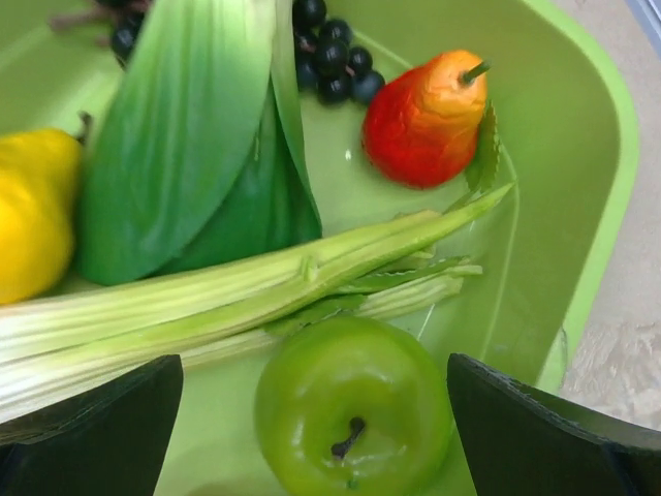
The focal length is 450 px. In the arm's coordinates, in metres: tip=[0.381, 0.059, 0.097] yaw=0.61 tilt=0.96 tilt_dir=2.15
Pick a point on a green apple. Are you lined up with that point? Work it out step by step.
Green apple: at (352, 408)
Where the gripper would land if lowered vertically: (309, 363)
Gap right in the image ≈ 0.016 m
Gap up in the image ≈ -0.016 m
Image right, in the arm's axes = (cos(yaw), sin(yaw)) = (cos(0.61), sin(0.61)) = (0.820, 0.573)
Image up, in the arm's axes = (-sin(yaw), cos(yaw)) = (-0.573, 0.820)
Move = gap right * image right + gap up * image up = 0.016 * (0.820, 0.573) + (-0.016) * (-0.573, 0.820) = (0.022, -0.004) m
Target = tip + move = (0.381, 0.059) + (0.022, -0.004) = (0.403, 0.055) m
Length of the move = sqrt(0.022^2 + (-0.004)^2) = 0.022 m
Lined up (within 0.02 m)? 0.022 >= 0.02, so no
